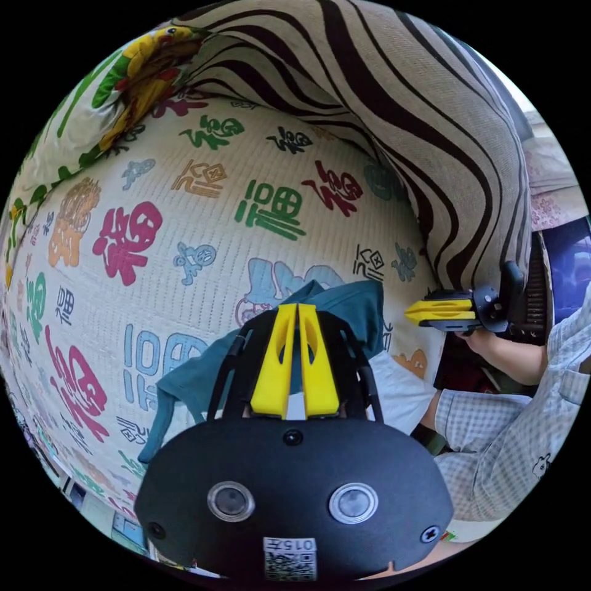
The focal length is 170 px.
Camera distance of the bed mat near column 184, row 203? Measure in centimeters. 19.6 centimeters
